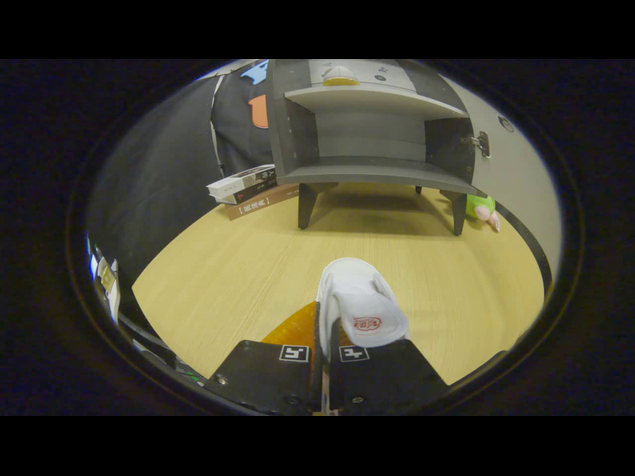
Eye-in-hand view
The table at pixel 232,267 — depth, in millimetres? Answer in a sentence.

In this image, the depth of the table at pixel 232,267 is roughly 255 millimeters.

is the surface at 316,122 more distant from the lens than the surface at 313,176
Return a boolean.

true

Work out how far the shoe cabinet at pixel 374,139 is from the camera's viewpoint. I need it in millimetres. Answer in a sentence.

From the look of it, the shoe cabinet at pixel 374,139 is 370 millimeters from the camera.

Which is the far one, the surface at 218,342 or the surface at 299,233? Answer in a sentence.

Of the surface at 218,342 and the surface at 299,233, the camera is farther from the surface at 299,233.

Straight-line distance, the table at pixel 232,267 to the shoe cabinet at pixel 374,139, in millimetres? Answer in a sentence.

The distance from the table at pixel 232,267 to the shoe cabinet at pixel 374,139 is 528 millimeters.

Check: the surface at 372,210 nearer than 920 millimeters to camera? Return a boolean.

true

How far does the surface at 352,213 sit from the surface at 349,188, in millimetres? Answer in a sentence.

The distance from the surface at 349,188 to the surface at 352,213 is 201 millimeters.

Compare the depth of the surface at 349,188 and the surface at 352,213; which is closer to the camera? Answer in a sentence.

When the surface at 349,188 and the surface at 352,213 are compared by distance to the camera, the closer is the surface at 352,213.

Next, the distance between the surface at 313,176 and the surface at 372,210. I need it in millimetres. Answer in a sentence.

Measured point to point, the surface at 313,176 and the surface at 372,210 are 210 millimeters apart.

